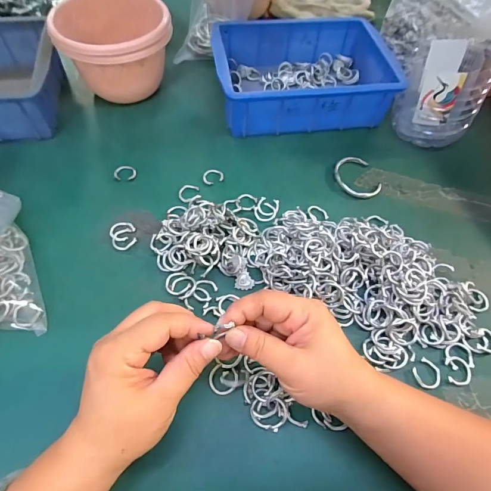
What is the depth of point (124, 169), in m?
0.425
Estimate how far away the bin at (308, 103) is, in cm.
49.5
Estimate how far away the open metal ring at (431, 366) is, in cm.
31.3
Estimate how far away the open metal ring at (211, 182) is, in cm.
43.0
